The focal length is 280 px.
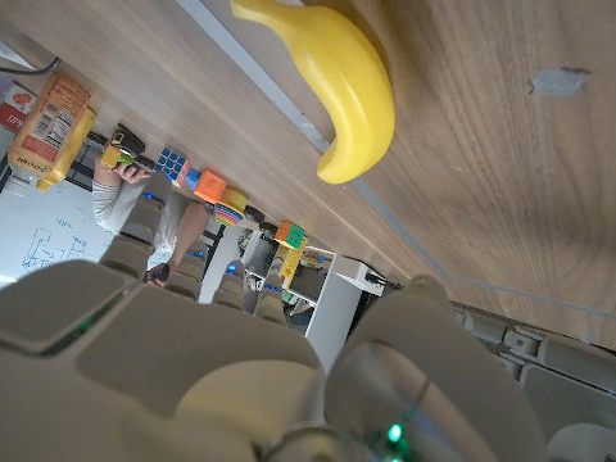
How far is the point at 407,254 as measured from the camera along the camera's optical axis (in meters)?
0.49

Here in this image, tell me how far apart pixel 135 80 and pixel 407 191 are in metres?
0.31

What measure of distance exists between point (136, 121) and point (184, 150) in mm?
94

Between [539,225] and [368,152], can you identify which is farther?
[539,225]

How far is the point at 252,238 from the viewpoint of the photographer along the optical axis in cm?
232.8

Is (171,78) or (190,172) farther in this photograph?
(190,172)

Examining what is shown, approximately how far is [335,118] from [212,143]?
0.854 feet

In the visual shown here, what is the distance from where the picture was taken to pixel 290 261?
81.5 centimetres

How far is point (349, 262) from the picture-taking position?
703 millimetres

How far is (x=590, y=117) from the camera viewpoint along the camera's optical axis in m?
0.15

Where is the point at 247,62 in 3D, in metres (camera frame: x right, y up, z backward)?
(-0.045, 0.112, -0.205)

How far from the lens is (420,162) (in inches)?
9.40

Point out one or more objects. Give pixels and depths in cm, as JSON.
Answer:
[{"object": "toy banana", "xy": [340, 78], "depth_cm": 14.7}, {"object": "wooden table", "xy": [543, 193], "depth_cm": 21.7}, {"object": "person", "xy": [109, 203], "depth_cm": 113.9}]

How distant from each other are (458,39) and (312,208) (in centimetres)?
33.8

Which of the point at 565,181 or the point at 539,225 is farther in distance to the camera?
the point at 539,225

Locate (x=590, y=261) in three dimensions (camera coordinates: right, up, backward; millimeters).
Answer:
(249, -25, -279)

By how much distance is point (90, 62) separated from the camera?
0.976 ft

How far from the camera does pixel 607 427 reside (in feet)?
0.65
